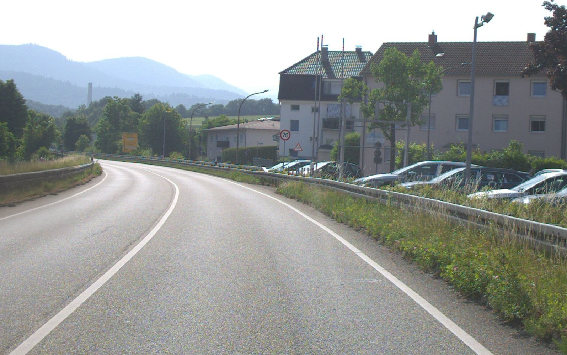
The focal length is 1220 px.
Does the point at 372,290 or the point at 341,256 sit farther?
the point at 341,256

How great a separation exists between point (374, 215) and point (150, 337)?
15.4 meters

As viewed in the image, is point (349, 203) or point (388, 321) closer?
point (388, 321)

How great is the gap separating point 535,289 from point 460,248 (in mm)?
3998

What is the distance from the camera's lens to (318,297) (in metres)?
13.3

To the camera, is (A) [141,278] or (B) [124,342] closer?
(B) [124,342]

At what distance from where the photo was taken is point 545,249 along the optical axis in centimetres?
1171

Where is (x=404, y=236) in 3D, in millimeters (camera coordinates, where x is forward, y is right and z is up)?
(20142, 1999, -960)

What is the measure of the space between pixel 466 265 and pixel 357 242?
8.36 metres

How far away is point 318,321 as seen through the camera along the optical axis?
11.3m

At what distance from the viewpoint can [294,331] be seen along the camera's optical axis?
1066cm

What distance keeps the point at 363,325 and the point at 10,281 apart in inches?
212

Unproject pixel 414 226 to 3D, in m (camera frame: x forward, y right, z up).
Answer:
(20.39, 2.20, -0.81)

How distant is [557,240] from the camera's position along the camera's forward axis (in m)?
13.2

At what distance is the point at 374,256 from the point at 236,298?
6.04 meters

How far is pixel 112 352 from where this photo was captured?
9458 millimetres

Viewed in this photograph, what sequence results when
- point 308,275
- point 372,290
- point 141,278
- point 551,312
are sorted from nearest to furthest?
point 551,312, point 372,290, point 141,278, point 308,275

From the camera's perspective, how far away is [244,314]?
38.7ft

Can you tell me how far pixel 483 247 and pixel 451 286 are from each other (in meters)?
0.70

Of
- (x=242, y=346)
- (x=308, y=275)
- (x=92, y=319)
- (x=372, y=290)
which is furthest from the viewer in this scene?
(x=308, y=275)

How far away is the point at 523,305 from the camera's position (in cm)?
1097

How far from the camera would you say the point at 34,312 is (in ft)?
38.5

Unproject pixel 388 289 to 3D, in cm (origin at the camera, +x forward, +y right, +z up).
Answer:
(1420, 122, -130)
